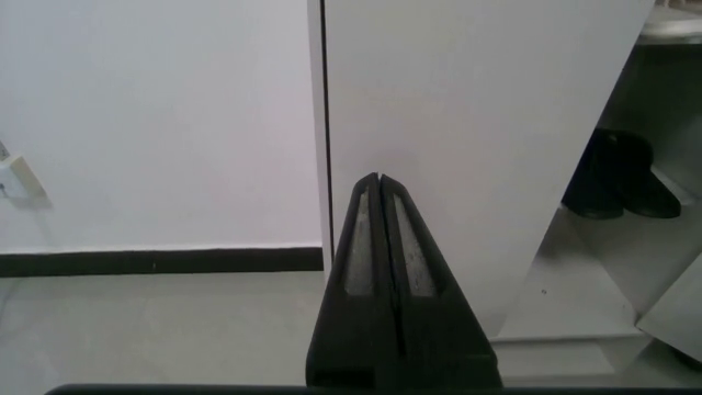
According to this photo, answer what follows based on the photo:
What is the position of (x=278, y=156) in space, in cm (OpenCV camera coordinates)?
(-14.3, -9.4, 72.7)

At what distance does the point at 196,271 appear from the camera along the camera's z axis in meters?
0.906

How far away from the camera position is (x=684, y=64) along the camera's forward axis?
550 millimetres

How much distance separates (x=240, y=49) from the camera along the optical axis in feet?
1.957

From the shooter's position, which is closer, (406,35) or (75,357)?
(406,35)

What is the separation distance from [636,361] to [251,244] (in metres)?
0.888

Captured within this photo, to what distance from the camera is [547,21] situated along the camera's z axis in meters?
0.293

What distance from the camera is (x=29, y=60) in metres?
0.596

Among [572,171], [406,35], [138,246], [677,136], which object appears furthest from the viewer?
[138,246]

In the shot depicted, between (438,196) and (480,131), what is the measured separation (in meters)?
0.088

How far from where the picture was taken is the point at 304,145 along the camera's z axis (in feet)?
2.339

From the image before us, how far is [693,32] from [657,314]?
1.536 feet

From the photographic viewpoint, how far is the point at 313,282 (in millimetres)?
900

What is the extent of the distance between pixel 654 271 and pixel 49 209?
120.1cm

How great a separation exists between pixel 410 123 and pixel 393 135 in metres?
0.021

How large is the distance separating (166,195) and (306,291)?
38.8 centimetres

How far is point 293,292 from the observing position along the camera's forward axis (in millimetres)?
876

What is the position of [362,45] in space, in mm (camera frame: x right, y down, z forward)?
(11, -131, 298)

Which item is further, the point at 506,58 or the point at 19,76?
the point at 19,76

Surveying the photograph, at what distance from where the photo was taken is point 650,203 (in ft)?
1.644

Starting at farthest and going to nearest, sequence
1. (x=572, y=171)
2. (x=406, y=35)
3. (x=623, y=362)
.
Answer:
1. (x=623, y=362)
2. (x=572, y=171)
3. (x=406, y=35)

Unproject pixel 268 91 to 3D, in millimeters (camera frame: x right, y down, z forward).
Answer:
(-145, -200, 643)

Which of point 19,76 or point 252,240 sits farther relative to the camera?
point 252,240
